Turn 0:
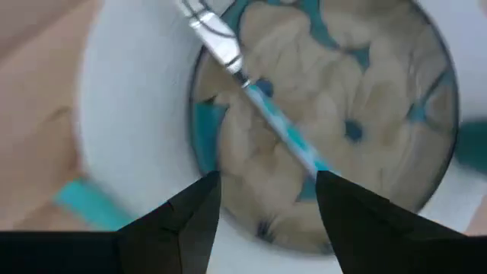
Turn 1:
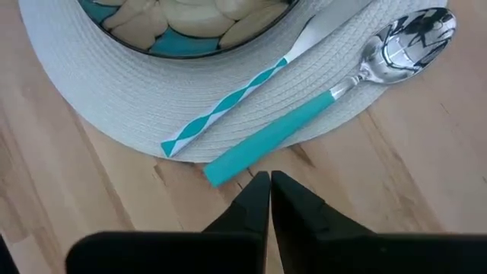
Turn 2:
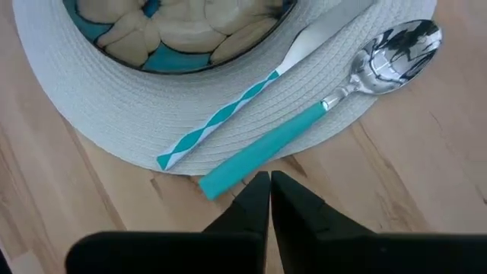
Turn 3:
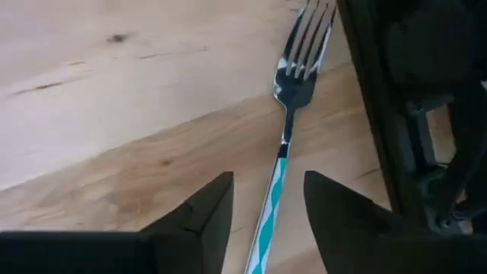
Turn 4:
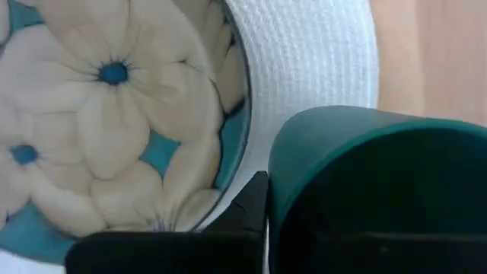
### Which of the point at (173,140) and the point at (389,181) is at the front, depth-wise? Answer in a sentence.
The point at (389,181) is closer to the camera.

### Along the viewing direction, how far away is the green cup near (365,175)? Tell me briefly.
About 129 mm.

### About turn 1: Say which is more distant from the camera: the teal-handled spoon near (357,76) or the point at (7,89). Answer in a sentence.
The point at (7,89) is farther.

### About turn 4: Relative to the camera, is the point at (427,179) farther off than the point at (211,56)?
No.

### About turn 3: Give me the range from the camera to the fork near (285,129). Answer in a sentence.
It's roughly 138 mm from the lens.

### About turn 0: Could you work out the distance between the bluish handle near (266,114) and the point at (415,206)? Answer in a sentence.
My estimate is 143 mm.

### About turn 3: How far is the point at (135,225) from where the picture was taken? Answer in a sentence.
It's 131 mm away.

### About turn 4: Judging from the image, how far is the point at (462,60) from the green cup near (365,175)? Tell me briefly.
Roughly 108 mm in a straight line.

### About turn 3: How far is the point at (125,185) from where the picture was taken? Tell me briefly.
Close to 128 mm.

